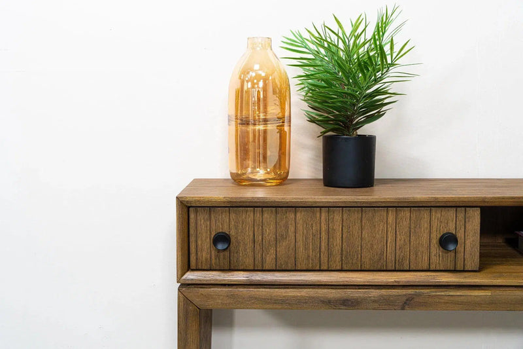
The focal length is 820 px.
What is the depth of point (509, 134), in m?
1.760
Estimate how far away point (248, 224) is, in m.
1.492
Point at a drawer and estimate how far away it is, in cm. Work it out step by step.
Position in the image: (334, 238)
Endpoints: (189, 238), (477, 240)
Size in pixels = sqrt((477 - 189)^2 + (240 - 238)^2) = 288 px
Real size: about 52.7 cm
Depth = focal length * real size / size in pixels = 820 * 52.7 / 288 = 150.0 cm
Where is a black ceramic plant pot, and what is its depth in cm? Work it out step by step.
Position in the image: (348, 161)
Endpoints: (323, 184), (375, 136)
Size in pixels = sqrt((375 - 323)^2 + (184 - 136)^2) = 71 px
Real size: about 13.7 cm
Depth = focal length * real size / size in pixels = 820 * 13.7 / 71 = 158.2 cm
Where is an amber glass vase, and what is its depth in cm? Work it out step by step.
Position in the image: (259, 117)
Endpoints: (259, 37), (259, 184)
Size in pixels = 184 - 37 = 147 px
Real size: about 29.2 cm
Depth = focal length * real size / size in pixels = 820 * 29.2 / 147 = 162.9 cm
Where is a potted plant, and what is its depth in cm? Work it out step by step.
Position in the image: (349, 90)
Endpoints: (342, 186), (359, 15)
Size in pixels = sqrt((359 - 342)^2 + (186 - 15)^2) = 172 px
Real size: about 33.5 cm
Depth = focal length * real size / size in pixels = 820 * 33.5 / 172 = 159.7 cm
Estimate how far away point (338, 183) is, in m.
1.590
